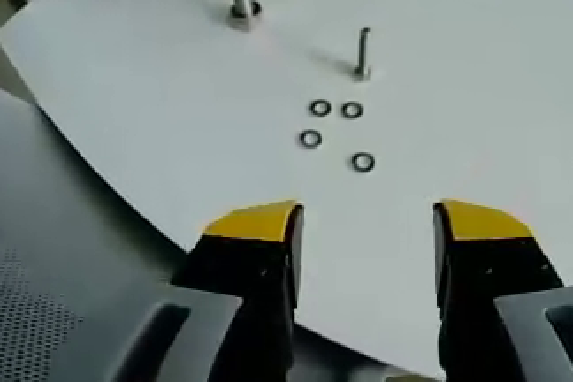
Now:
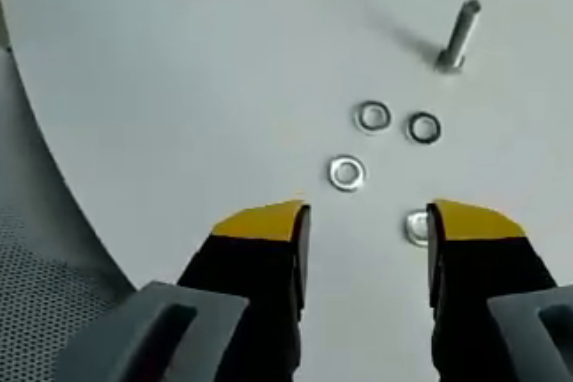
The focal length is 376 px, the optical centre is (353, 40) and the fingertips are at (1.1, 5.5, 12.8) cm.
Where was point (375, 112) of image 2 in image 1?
[323, 105]
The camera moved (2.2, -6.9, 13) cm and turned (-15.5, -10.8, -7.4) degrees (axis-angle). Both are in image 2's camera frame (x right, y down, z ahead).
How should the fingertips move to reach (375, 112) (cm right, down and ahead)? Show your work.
Match in image 1: (323, 105)
Lens distortion: small
With the camera's turn undone = (323, 105) rotated by (15.5, 10.8, 7.4) degrees = (393, 3)
Disparity in y = 3 - 112 = -109 px
Pixels from centre = 3 - 40 = -37 px
Depth = (focal length * move down - pixels from centre * move ahead) / disparity = (376 * (-6.9) - (-37) * 13) / (-109) = (-2594.4 - (-481)) / (-109) = -2113.4 / (-109) = 19.4 cm
Right of the camera = (x - centre x) * depth / focal length = (375 - 353) * 19.4 / 376 = 1.1 cm
Down from the camera = (y - centre y) * depth / focal length = (112 - 40) * 19.4 / 376 = 3.7 cm
From the fingertips = (right, down, depth) - fingertips = (1.1, 3.7, 19.4) - (1.1, 5.5, 12.8) = (0.0, -1.8, 6.6) cm
Would closing now pinch that exact spot? no
